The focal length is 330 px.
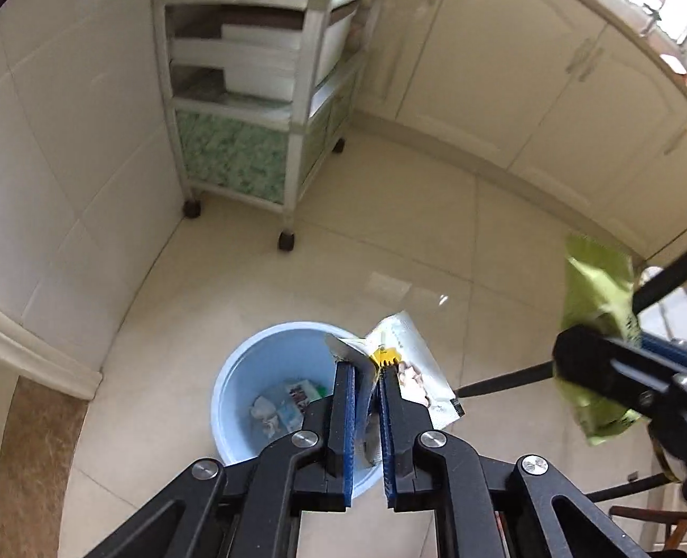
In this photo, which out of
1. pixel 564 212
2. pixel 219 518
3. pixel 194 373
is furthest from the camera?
pixel 564 212

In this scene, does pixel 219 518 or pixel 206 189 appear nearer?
pixel 219 518

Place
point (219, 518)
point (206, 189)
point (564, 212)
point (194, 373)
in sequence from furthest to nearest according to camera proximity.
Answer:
1. point (564, 212)
2. point (206, 189)
3. point (194, 373)
4. point (219, 518)

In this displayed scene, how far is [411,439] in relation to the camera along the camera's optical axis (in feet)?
0.260

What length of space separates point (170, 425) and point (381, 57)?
1153mm

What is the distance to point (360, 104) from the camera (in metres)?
1.043

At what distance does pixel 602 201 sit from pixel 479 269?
64.6 cm

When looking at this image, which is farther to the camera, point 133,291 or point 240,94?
point 133,291

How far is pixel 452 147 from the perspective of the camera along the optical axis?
1.074 m

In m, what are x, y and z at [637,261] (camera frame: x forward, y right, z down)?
(1.095, 1.364, -0.099)

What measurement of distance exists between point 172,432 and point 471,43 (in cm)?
126.4

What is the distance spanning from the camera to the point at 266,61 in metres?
0.477

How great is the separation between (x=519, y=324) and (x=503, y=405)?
0.848ft

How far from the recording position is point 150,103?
52.2cm

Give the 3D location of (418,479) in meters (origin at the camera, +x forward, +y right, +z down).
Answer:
(0.068, 0.017, 0.048)

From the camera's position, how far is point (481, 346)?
809 millimetres

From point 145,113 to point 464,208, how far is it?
96.4 centimetres

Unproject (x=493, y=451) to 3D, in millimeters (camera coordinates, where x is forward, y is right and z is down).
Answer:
(665, 358, 416)

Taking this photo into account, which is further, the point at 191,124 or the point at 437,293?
the point at 437,293

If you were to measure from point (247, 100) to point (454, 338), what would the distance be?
2.422 ft

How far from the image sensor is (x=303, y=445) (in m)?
0.076

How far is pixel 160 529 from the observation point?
0.048 metres

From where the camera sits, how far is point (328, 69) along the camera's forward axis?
2.137 ft
